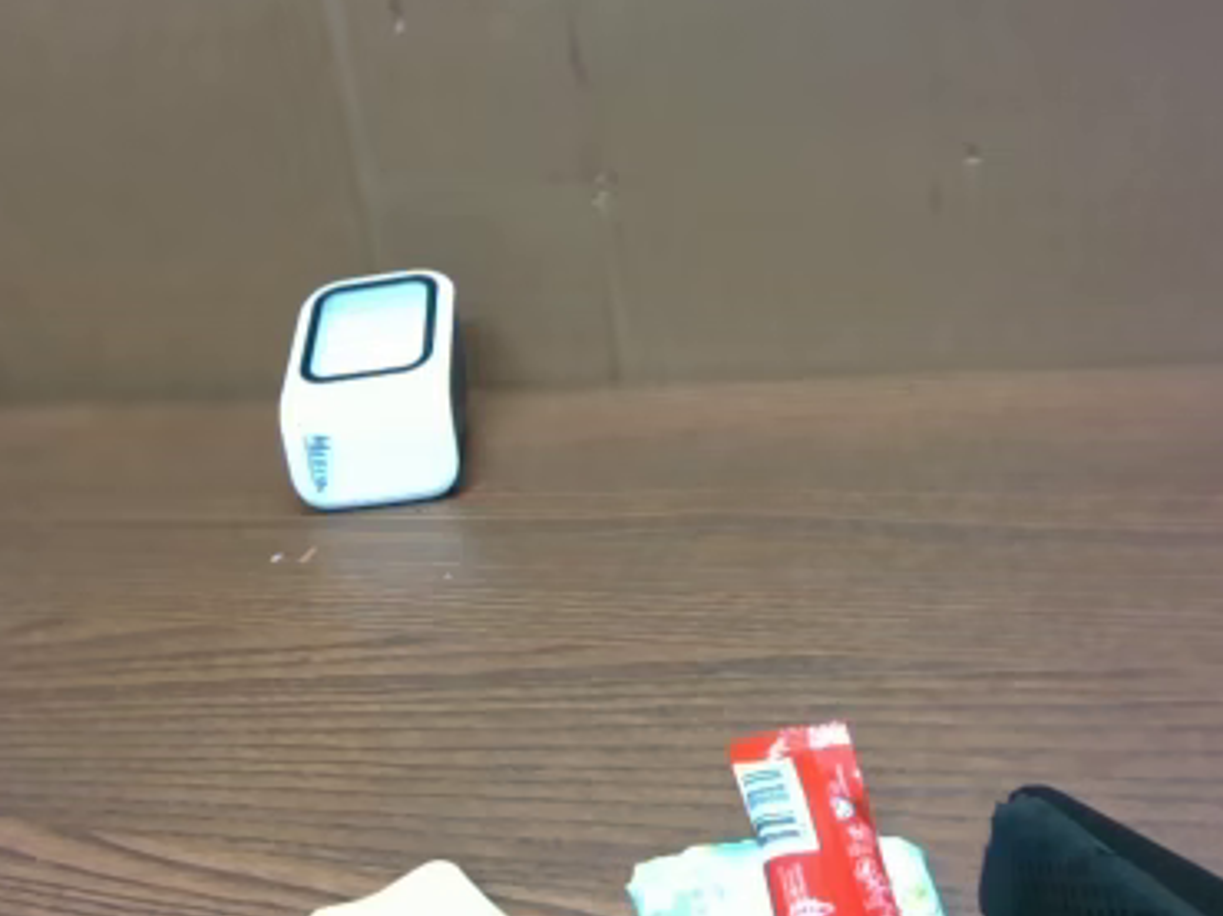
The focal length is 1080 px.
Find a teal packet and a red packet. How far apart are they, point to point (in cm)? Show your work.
Teal packet: at (709, 914), depth: about 26.2 cm
Red packet: at (798, 765), depth: about 28.5 cm
Offset across the image: about 4.1 cm
Depth offset = 28.5 - 26.2 = 2.3 cm
Total distance = sqrt(offset across the image^2 + depth offset^2) = sqrt(4.1^2 + 2.3^2) = 4.7 cm
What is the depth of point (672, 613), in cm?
42.6
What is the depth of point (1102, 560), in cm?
40.5
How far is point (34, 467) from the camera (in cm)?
69.4
